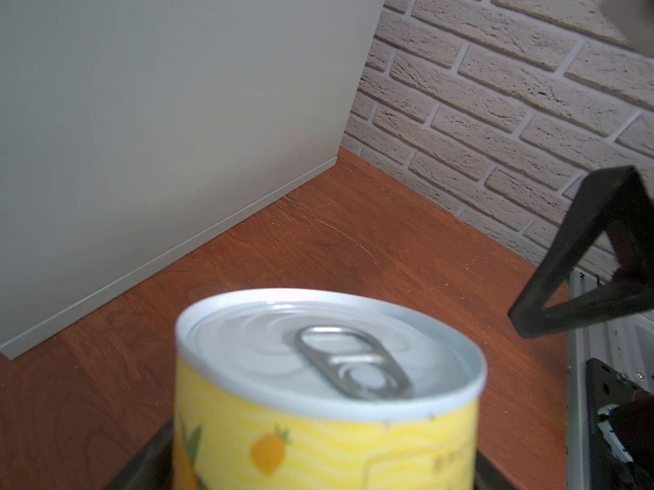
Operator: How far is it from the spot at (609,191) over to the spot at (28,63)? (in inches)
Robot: Close to 11.6 inches.
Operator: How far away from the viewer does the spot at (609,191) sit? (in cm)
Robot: Looks like 13.2 centimeters.
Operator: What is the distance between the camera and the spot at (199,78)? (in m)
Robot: Somewhere near 0.231 meters.
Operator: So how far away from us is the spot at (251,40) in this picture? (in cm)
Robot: Roughly 25.7 centimeters.
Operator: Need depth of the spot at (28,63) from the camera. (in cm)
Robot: That's 14.1 centimeters.
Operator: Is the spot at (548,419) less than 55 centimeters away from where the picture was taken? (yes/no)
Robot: yes
